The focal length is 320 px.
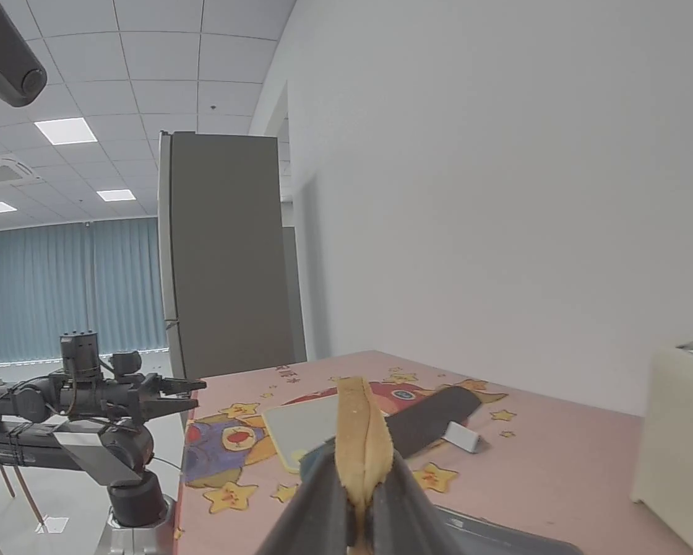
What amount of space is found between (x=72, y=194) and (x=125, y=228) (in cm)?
102.4

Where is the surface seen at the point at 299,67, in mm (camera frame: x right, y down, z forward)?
(-285, -1241, 1697)

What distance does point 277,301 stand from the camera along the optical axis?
1352mm

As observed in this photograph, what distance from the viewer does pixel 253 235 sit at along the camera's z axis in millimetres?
1322

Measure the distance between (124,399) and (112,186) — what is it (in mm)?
5264

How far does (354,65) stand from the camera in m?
1.087

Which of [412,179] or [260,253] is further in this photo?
[260,253]

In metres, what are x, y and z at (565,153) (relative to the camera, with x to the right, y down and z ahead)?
(0.356, -0.206, 0.441)

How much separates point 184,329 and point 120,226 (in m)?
4.751

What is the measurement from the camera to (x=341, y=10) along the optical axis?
3.788 ft

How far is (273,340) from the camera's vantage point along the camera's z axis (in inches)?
52.62

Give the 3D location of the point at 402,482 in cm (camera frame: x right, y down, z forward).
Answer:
(1.3, 5.1, 7.0)

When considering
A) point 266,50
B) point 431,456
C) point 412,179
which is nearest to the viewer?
point 431,456

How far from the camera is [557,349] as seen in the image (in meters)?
0.479

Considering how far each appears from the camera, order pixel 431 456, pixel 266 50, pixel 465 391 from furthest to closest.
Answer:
pixel 266 50 → pixel 465 391 → pixel 431 456

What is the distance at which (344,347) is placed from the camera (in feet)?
4.371

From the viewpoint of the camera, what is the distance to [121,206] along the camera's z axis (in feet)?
15.524

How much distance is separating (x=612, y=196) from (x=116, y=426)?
0.823 m

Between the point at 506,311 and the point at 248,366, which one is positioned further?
the point at 248,366

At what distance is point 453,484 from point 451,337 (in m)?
0.453

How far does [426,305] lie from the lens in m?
0.818

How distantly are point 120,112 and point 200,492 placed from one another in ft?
11.869

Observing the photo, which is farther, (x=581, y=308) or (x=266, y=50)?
(x=266, y=50)
